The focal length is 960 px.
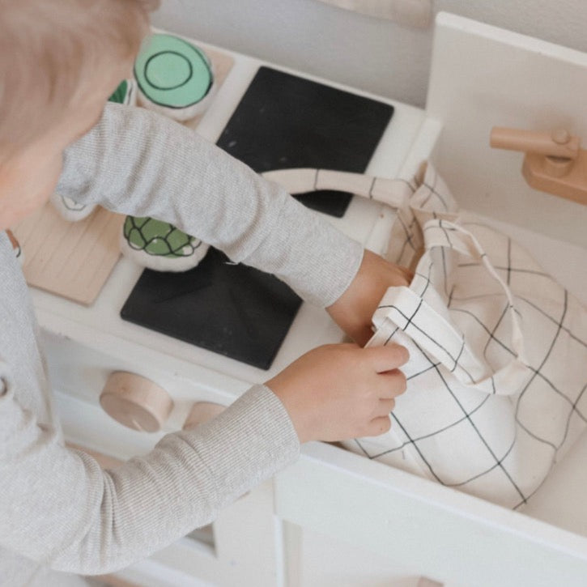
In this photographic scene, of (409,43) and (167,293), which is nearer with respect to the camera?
(167,293)

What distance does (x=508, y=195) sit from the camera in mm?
958

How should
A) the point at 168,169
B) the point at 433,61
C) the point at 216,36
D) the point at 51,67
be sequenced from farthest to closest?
the point at 216,36
the point at 433,61
the point at 168,169
the point at 51,67

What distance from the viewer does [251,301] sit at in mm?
784

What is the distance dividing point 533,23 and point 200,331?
41 centimetres

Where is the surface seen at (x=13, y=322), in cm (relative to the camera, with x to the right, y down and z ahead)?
(-20, 2, 70)

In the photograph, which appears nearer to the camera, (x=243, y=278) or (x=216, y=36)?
(x=243, y=278)

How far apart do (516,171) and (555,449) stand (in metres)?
0.28

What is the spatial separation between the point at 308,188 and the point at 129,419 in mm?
248

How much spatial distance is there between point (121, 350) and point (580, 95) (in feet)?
1.45

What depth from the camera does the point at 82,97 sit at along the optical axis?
0.49m

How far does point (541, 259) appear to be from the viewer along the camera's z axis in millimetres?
960

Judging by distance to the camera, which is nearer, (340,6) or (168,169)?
(168,169)

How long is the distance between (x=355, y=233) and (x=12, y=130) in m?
0.41

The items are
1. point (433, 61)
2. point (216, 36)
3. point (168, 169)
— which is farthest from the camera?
point (216, 36)

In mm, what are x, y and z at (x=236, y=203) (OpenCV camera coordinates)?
(-43, -67, 720)

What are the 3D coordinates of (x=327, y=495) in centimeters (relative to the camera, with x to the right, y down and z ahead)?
(3, 15, 74)

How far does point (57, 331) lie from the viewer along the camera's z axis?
77cm

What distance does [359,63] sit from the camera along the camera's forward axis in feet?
3.21

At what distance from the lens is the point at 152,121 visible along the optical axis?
725 millimetres

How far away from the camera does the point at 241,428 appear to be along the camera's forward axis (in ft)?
2.16

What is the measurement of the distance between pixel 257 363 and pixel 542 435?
241 mm

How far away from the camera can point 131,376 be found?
767mm
